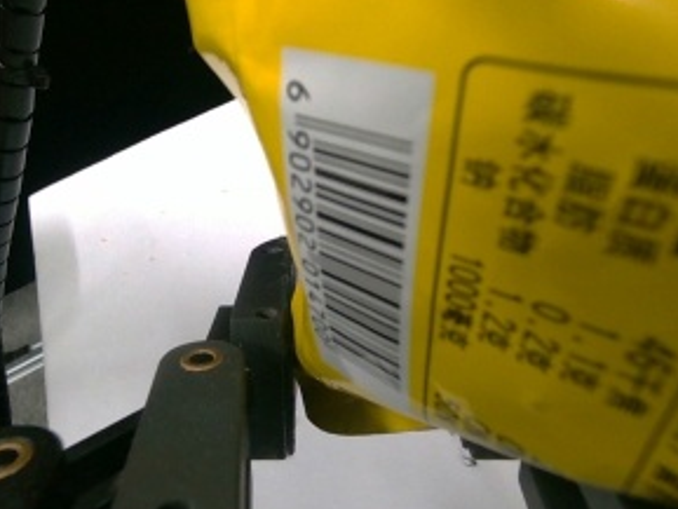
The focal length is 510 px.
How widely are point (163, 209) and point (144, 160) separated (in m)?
0.069

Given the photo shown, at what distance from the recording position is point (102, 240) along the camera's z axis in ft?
1.012

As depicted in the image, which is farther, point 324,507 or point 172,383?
point 324,507

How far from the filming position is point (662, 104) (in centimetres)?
3.6

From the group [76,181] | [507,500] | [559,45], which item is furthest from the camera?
[76,181]

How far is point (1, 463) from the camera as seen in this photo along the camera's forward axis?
2.38 inches

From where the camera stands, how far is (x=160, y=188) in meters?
0.333

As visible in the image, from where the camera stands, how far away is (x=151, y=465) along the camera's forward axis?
0.185ft

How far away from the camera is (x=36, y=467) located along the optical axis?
0.193 feet

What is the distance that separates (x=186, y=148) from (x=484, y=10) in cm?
34.9

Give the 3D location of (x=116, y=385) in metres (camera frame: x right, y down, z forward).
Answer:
(-0.102, 0.060, 0.230)

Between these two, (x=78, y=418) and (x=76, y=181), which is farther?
(x=76, y=181)

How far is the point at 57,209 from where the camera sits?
345 millimetres

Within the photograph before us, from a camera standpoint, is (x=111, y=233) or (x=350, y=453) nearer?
(x=350, y=453)

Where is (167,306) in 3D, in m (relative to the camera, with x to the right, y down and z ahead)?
(-0.087, 0.026, 0.258)

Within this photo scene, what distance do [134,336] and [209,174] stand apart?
0.126 metres

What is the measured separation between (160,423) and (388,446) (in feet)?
0.444

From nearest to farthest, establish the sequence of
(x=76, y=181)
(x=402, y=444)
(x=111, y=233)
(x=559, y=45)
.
1. (x=559, y=45)
2. (x=402, y=444)
3. (x=111, y=233)
4. (x=76, y=181)

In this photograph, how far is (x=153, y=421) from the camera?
6.3cm

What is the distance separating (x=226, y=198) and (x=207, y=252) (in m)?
0.045

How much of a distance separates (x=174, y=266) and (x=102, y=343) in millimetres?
55

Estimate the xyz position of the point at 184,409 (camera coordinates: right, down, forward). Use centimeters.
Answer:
(-2.0, 2.0, 6.6)

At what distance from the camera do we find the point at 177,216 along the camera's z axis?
30.9cm
